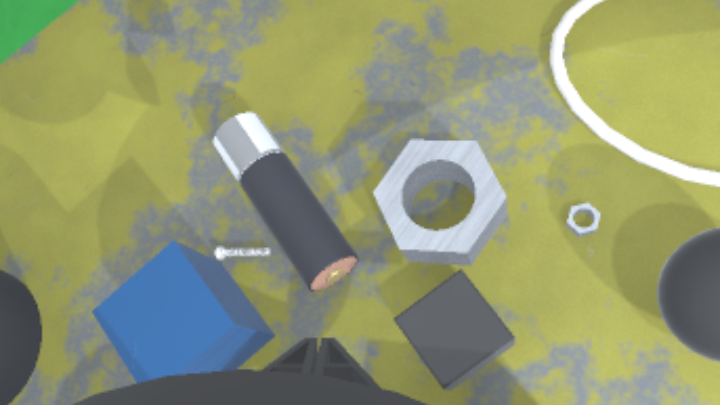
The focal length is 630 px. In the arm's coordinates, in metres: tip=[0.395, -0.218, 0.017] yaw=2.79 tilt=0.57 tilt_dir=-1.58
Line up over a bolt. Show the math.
Bolt: pixel (242, 252)
Going straight down, the gripper lands at: (392, 372)
Error right in the image ~ -0.056 m
Error up in the image ~ 0.045 m
Image right, in the arm's axes = (cos(yaw), sin(yaw)) = (cos(2.79), sin(2.79)) = (-0.939, 0.344)
Image up, in the arm's axes = (-sin(yaw), cos(yaw)) = (-0.344, -0.939)
Move = error right * image right + error up * image up = -0.056 * (-0.939, 0.344) + 0.045 * (-0.344, -0.939) = (0.037, -0.062) m
Goal = tip + move = (0.395, -0.218) + (0.037, -0.062) = (0.432, -0.280) m
Length of the move = sqrt(0.037**2 + (-0.062)**2) = 0.072 m
Lined up to begin with (within 0.02 m)? 0.072 >= 0.02, so no
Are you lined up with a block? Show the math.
Block: pixel (181, 317)
Going straight down, the gripper lands at: (392, 372)
Error right in the image ~ -0.062 m
Error up in the image ~ 0.017 m
Image right, in the arm's axes = (cos(yaw), sin(yaw)) = (cos(2.79), sin(2.79)) = (-0.939, 0.344)
Image up, in the arm's axes = (-sin(yaw), cos(yaw)) = (-0.344, -0.939)
Move = error right * image right + error up * image up = -0.062 * (-0.939, 0.344) + 0.017 * (-0.344, -0.939) = (0.052, -0.037) m
Goal = tip + move = (0.395, -0.218) + (0.052, -0.037) = (0.447, -0.255) m
Length of the move = sqrt(0.052**2 + (-0.037)**2) = 0.064 m
Lined up (within 0.02 m)? 0.064 >= 0.02, so no
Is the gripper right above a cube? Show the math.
Cube: pixel (454, 330)
Going straight down, the gripper lands at: (392, 372)
Error right in the image ~ 0.025 m
Error up in the image ~ 0.011 m
Image right, in the arm's axes = (cos(yaw), sin(yaw)) = (cos(2.79), sin(2.79)) = (-0.939, 0.344)
Image up, in the arm's axes = (-sin(yaw), cos(yaw)) = (-0.344, -0.939)
Move = error right * image right + error up * image up = 0.025 * (-0.939, 0.344) + 0.011 * (-0.344, -0.939) = (-0.027, -0.002) m
Goal = tip + move = (0.395, -0.218) + (-0.027, -0.002) = (0.368, -0.220) m
Length of the move = sqrt((-0.027)**2 + (-0.002)**2) = 0.027 m
Lined up (within 0.02 m)? 0.027 >= 0.02, so no
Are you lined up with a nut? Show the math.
Nut: pixel (433, 168)
Going straight down, the gripper lands at: (392, 372)
Error right in the image ~ 0.019 m
Error up in the image ~ 0.069 m
Image right, in the arm's axes = (cos(yaw), sin(yaw)) = (cos(2.79), sin(2.79)) = (-0.939, 0.344)
Image up, in the arm's axes = (-sin(yaw), cos(yaw)) = (-0.344, -0.939)
Move = error right * image right + error up * image up = 0.019 * (-0.939, 0.344) + 0.069 * (-0.344, -0.939) = (-0.042, -0.058) m
Goal = tip + move = (0.395, -0.218) + (-0.042, -0.058) = (0.353, -0.276) m
Length of the move = sqrt((-0.042)**2 + (-0.058)**2) = 0.072 m
Lined up (within 0.02 m)? 0.072 >= 0.02, so no
